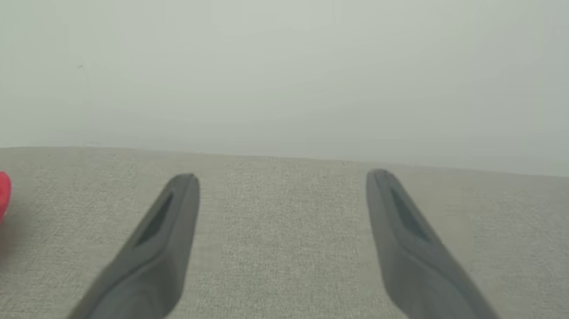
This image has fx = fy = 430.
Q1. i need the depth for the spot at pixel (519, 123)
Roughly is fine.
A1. approximately 66 cm

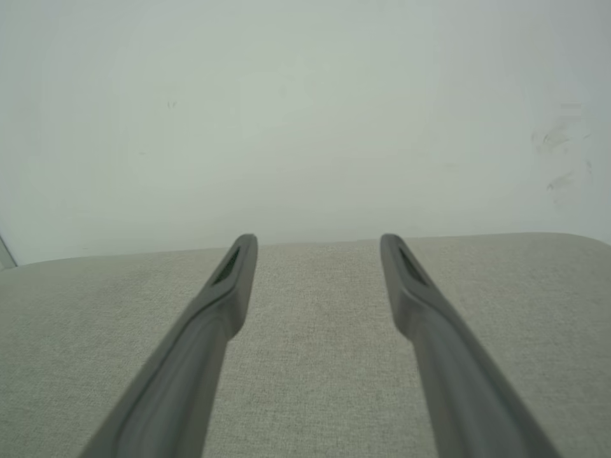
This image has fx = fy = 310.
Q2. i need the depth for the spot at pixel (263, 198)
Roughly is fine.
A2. approximately 70 cm

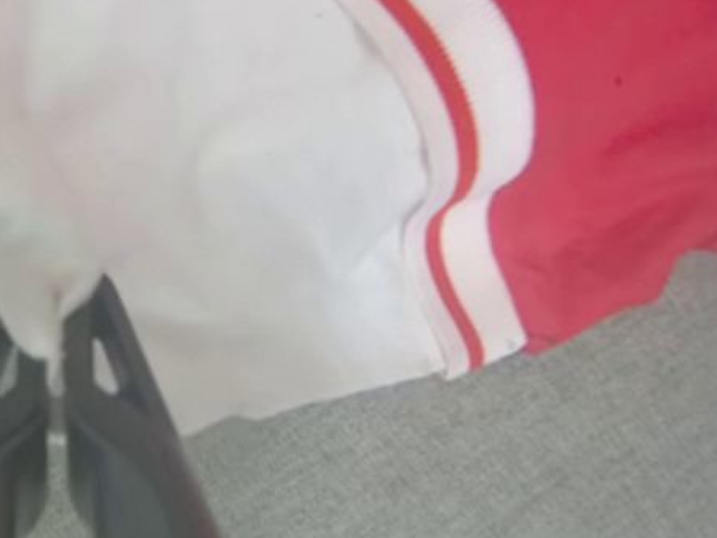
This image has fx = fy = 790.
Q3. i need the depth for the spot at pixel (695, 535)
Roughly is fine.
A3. approximately 21 cm

